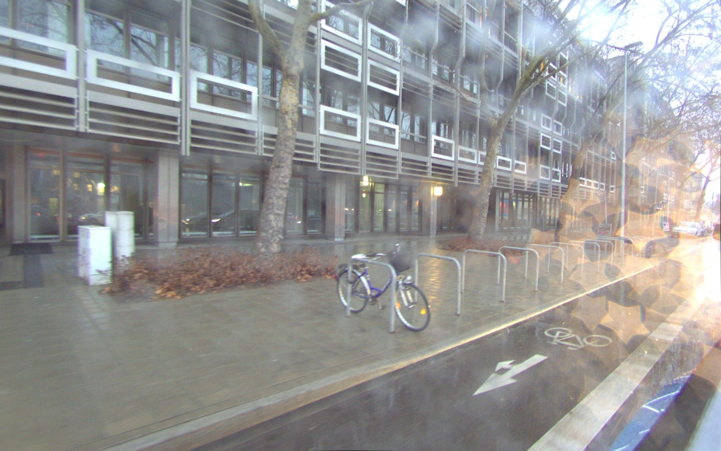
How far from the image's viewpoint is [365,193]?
25.0 meters

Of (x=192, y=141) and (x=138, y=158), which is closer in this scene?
(x=192, y=141)

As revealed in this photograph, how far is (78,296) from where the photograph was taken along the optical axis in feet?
18.8

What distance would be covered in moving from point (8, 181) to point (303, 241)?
10.1m

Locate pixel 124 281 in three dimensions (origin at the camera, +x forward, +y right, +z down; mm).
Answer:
(6192, -3835, 957)

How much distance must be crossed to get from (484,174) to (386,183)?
869 centimetres

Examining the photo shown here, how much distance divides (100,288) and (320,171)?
41.6 ft

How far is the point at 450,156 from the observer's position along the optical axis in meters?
20.9

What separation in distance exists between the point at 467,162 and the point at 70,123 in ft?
67.7

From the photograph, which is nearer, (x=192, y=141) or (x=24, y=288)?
(x=24, y=288)

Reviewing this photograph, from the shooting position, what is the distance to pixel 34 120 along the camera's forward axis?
8.92 meters

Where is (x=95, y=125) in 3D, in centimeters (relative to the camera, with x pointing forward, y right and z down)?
(1052, -736, -259)

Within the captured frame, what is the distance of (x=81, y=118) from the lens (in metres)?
9.45

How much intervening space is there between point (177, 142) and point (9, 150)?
19.2 ft

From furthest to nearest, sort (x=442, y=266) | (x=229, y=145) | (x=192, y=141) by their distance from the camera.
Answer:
(x=229, y=145) > (x=192, y=141) > (x=442, y=266)

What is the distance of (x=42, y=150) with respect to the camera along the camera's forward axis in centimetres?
1225

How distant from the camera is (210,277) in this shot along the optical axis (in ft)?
22.8

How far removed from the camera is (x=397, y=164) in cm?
1793

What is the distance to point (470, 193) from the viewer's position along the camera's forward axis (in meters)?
28.7

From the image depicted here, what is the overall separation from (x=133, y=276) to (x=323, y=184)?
1433cm

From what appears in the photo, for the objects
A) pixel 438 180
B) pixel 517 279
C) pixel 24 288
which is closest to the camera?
pixel 24 288

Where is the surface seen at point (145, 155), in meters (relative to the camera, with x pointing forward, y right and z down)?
(14.12, -7.97, -2.41)

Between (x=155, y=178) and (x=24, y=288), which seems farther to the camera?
(x=155, y=178)
